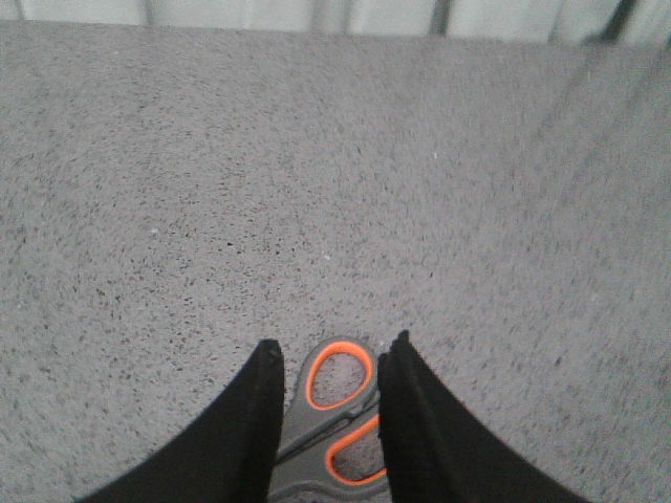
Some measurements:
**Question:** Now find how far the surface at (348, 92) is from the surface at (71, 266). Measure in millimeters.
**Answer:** 271 millimeters.

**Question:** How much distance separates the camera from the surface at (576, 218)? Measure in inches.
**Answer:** 15.8 inches.

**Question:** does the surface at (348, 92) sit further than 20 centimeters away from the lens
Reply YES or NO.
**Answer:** YES.

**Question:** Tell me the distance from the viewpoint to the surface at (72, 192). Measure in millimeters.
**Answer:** 343 millimeters.

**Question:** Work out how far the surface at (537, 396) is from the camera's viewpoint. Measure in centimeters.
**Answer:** 29.7 centimeters.

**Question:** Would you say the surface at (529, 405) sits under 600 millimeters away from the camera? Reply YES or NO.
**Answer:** YES.

